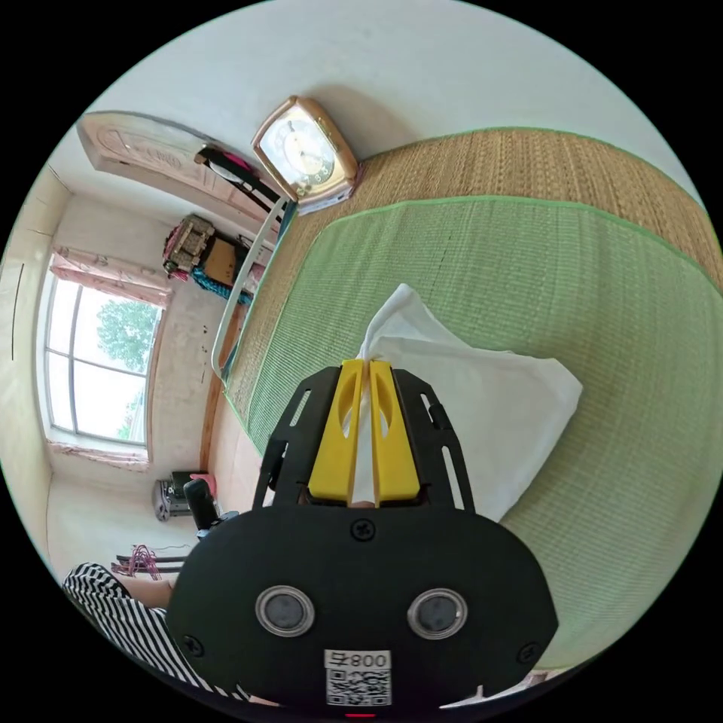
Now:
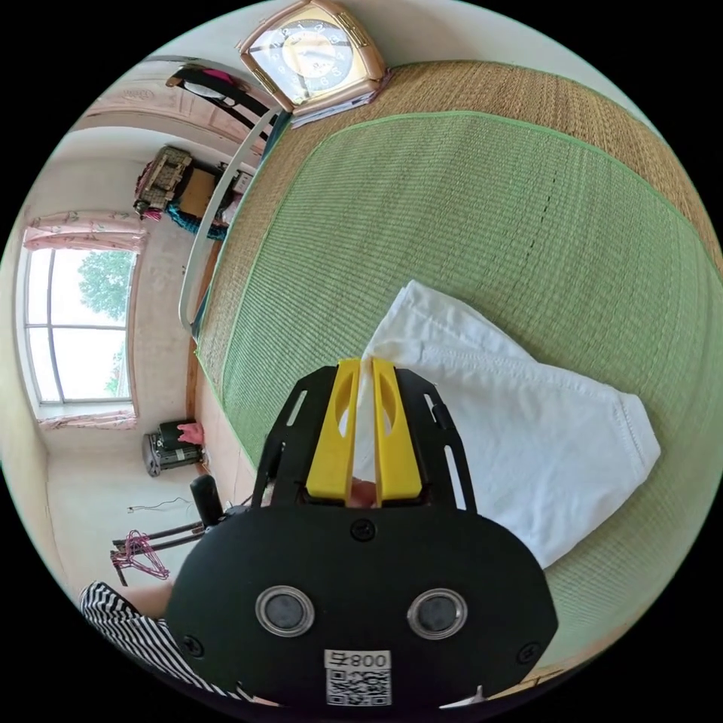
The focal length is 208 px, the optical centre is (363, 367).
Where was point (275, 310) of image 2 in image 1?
[294, 350]
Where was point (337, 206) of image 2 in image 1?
[332, 280]
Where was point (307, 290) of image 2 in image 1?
[315, 334]
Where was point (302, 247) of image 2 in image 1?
[311, 307]
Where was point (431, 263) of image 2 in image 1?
[382, 307]
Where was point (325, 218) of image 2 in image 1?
[325, 288]
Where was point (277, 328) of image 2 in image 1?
[295, 361]
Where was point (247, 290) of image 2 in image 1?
[273, 339]
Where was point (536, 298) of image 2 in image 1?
[437, 311]
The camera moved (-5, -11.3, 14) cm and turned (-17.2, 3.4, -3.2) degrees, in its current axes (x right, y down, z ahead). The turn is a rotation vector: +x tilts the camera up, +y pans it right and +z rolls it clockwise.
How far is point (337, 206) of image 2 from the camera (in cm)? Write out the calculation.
In image 1: (332, 280)
Lens distortion: too large to triangulate
Estimated depth ≈ 27.6 cm
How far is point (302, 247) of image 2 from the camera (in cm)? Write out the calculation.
In image 1: (311, 307)
Lens distortion: too large to triangulate
Estimated depth ≈ 32.1 cm
